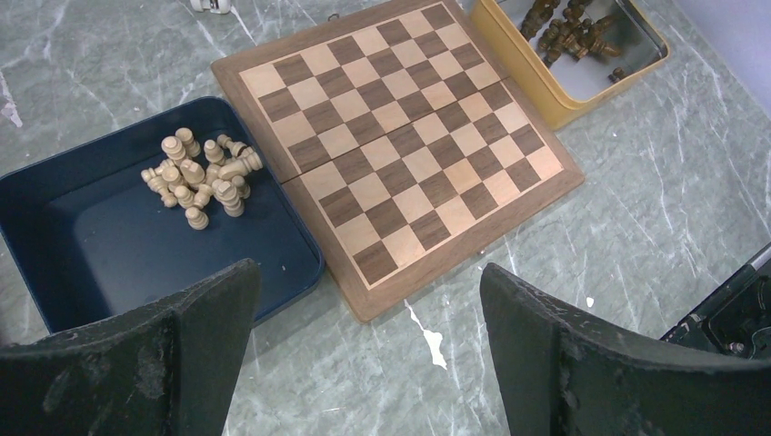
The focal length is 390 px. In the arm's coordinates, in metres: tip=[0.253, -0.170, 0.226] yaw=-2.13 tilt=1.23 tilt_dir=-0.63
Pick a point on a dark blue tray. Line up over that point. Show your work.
Dark blue tray: pixel (108, 250)
Where the gripper would land: (328, 319)
Offset right in the picture: about -0.189 m
Offset up in the picture: about 0.052 m
Picture right, in the arm's axes = (cos(yaw), sin(yaw)) = (cos(-2.13), sin(-2.13)) = (-0.531, -0.848)
Picture up, in the arm's axes = (-sin(yaw), cos(yaw)) = (0.848, -0.531)
Move = offset right * picture right + offset up * picture up = -0.189 * (-0.531, -0.848) + 0.052 * (0.848, -0.531) = (0.144, 0.133) m
Target = tip + move = (0.253, -0.170) + (0.144, 0.133) = (0.397, -0.037) m
Distance to move = sqrt(0.144^2 + 0.133^2) = 0.196 m
Lined up already (within 0.02 m)? 0.196 >= 0.02, so no
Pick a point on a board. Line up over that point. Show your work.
Board: pixel (418, 161)
Where the gripper would land: (328, 319)
Offset right in the picture: about 0.078 m
Offset up in the picture: about 0.152 m
Picture right, in the arm's axes = (cos(yaw), sin(yaw)) = (cos(-2.13), sin(-2.13)) = (-0.531, -0.848)
Picture up, in the arm's axes = (-sin(yaw), cos(yaw)) = (0.848, -0.531)
Move = offset right * picture right + offset up * picture up = 0.078 * (-0.531, -0.848) + 0.152 * (0.848, -0.531) = (0.087, -0.147) m
Target = tip + move = (0.253, -0.170) + (0.087, -0.147) = (0.340, -0.317) m
Distance to move = sqrt(0.087^2 + (-0.147)^2) = 0.171 m
Lined up already (within 0.02 m)? 0.171 >= 0.02, so no
